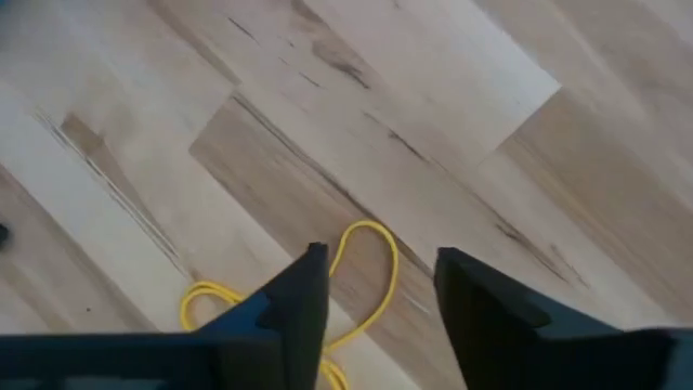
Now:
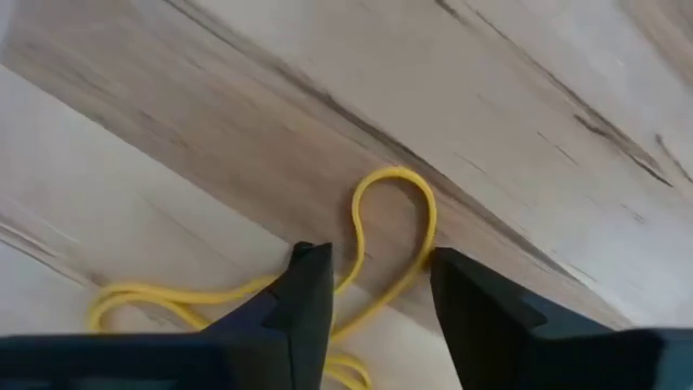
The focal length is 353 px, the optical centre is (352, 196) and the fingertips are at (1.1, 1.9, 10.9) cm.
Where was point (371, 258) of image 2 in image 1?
[353, 291]
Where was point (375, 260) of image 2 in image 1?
[356, 293]
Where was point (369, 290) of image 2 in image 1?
[352, 317]
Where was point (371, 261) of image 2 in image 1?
[354, 293]
